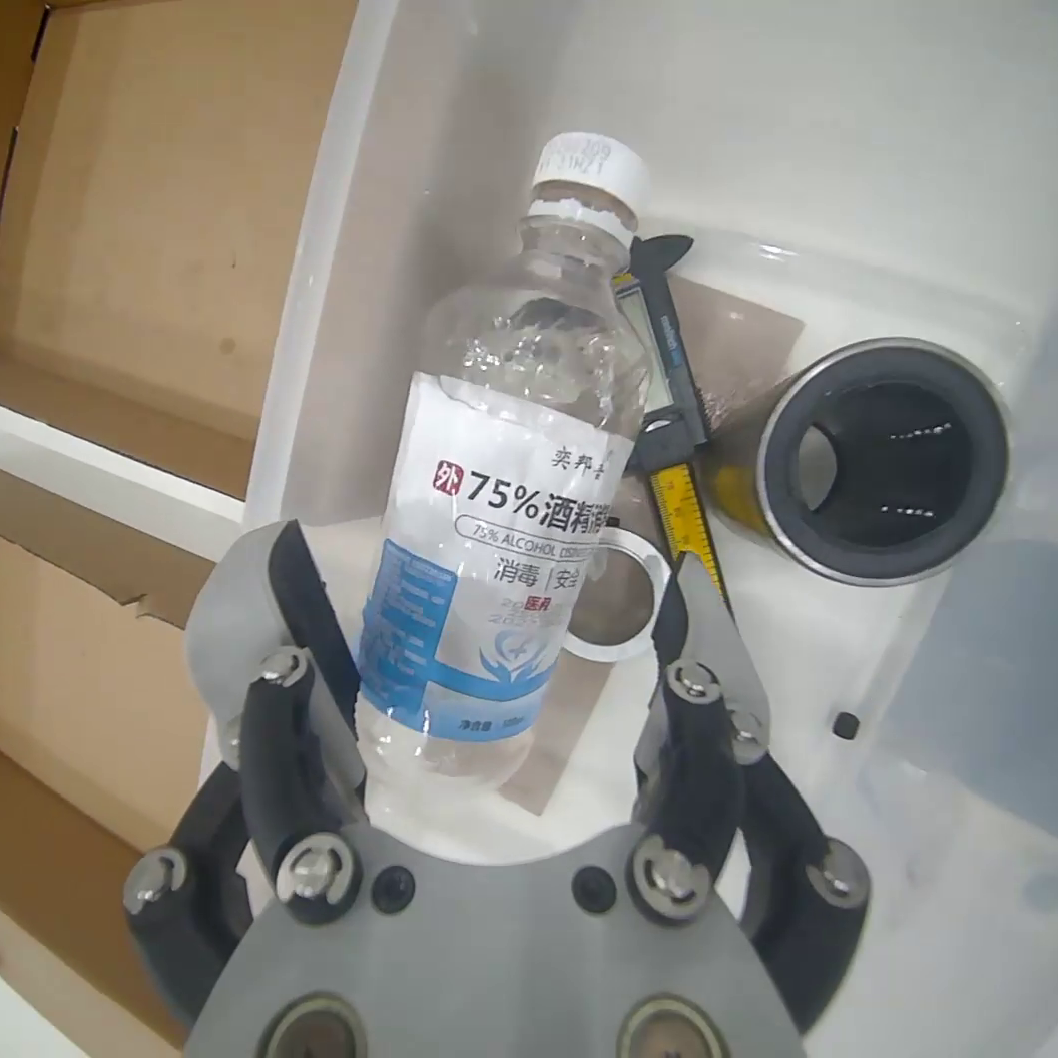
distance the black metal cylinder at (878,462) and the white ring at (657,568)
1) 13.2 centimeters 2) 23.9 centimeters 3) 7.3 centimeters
3
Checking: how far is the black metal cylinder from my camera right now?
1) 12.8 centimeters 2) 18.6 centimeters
1
